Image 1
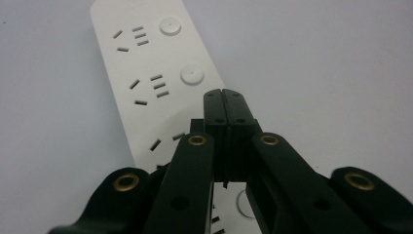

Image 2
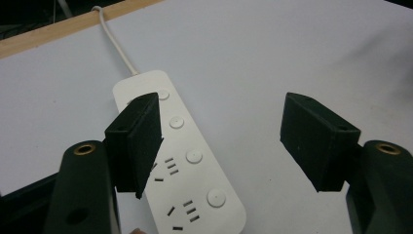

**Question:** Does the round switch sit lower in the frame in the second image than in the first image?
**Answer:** yes

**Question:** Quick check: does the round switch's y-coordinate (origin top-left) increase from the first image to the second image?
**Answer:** yes

